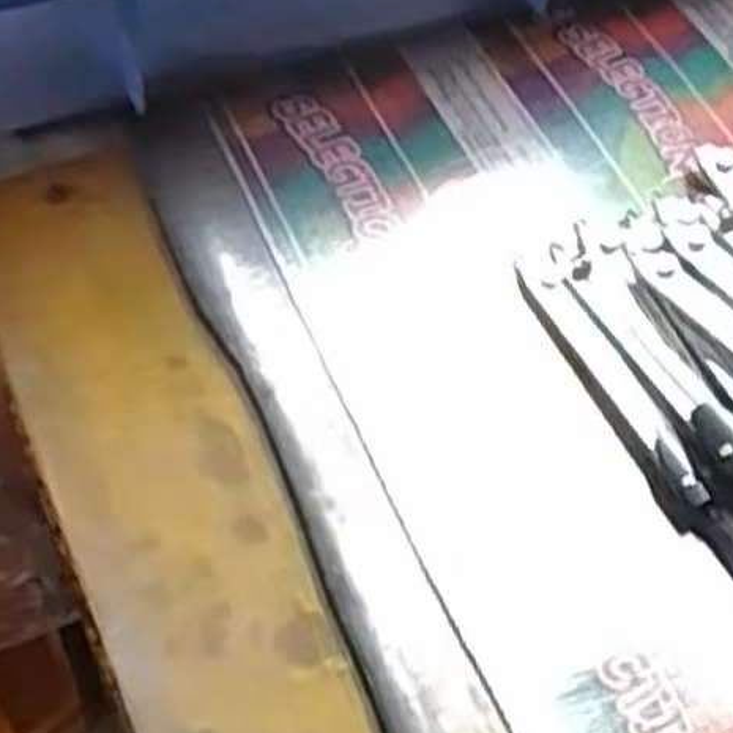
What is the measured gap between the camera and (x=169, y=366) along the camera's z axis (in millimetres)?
363

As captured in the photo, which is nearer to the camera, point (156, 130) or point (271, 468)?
point (271, 468)

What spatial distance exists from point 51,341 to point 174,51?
104mm

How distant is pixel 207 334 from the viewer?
0.370 meters

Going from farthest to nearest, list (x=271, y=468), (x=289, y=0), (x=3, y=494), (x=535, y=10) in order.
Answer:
1. (x=3, y=494)
2. (x=535, y=10)
3. (x=289, y=0)
4. (x=271, y=468)

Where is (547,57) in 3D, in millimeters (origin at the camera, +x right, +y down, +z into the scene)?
(66, -113, 442)

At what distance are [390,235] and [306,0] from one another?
0.082 meters

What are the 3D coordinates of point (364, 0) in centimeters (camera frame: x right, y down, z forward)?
(-0.1, -12.3, 40.7)

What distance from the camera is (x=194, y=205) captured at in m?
0.393

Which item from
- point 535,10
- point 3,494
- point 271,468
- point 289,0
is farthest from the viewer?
point 3,494

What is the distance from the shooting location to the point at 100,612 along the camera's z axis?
1.073 ft

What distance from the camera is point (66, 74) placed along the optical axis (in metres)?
0.384

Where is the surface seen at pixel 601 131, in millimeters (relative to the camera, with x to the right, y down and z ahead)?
(83, -83, 426)

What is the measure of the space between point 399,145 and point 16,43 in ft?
0.416

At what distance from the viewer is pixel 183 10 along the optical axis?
377mm

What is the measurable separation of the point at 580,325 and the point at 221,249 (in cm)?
11.1

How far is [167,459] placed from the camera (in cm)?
34.7

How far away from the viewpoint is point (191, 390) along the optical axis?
36.0 centimetres

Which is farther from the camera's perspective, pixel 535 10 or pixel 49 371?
pixel 535 10

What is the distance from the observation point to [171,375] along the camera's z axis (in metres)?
0.362

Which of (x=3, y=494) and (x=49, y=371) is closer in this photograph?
(x=49, y=371)

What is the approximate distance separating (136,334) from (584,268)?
0.135 m

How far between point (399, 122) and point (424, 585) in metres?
0.169
